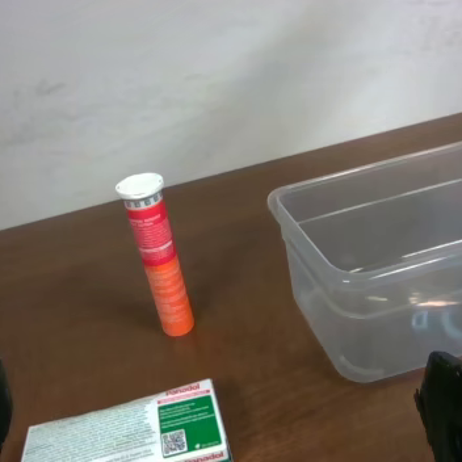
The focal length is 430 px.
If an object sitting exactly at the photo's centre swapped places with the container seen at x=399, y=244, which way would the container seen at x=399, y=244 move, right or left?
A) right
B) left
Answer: B) left
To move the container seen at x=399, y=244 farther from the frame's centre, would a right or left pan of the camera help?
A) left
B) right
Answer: A) left
